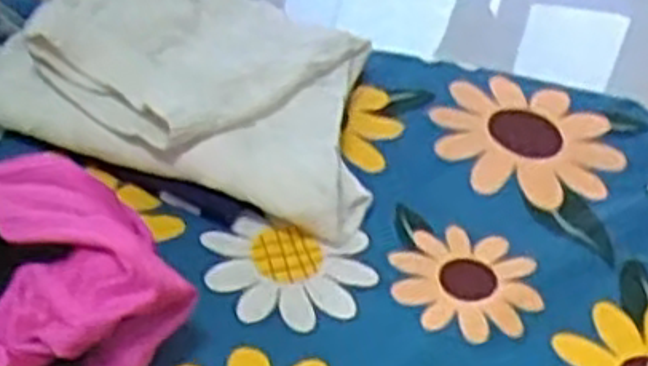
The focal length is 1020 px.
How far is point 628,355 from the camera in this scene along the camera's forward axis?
71.6 cm

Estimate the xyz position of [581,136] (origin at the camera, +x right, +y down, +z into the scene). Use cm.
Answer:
(22.2, -4.0, 90.2)

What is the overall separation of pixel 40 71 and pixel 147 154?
12.5 centimetres

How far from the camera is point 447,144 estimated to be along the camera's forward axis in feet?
2.874

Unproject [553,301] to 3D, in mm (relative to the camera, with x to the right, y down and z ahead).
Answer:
(164, 85, 748)

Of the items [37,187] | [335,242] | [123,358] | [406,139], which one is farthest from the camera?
[406,139]

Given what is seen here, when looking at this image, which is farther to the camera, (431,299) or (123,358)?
(431,299)

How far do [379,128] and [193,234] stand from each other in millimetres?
202

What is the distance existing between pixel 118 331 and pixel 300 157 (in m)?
0.236

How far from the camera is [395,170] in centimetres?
85.0

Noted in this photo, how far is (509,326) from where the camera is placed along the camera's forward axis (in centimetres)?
72.6

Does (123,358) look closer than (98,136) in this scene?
Yes

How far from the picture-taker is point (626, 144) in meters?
0.901

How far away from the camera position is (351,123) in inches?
34.83

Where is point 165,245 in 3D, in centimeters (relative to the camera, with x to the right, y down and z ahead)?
(-11.9, 4.7, 76.1)

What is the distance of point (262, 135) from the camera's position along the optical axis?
0.783 metres

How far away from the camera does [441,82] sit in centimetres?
93.2

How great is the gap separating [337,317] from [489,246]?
13.9 cm

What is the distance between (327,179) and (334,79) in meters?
0.102

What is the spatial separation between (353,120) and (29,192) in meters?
0.308

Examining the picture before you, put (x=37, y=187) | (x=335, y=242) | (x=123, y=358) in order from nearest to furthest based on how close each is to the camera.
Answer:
(x=123, y=358) → (x=37, y=187) → (x=335, y=242)

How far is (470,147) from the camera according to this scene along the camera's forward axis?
0.876 meters

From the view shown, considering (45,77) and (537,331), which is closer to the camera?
(537,331)
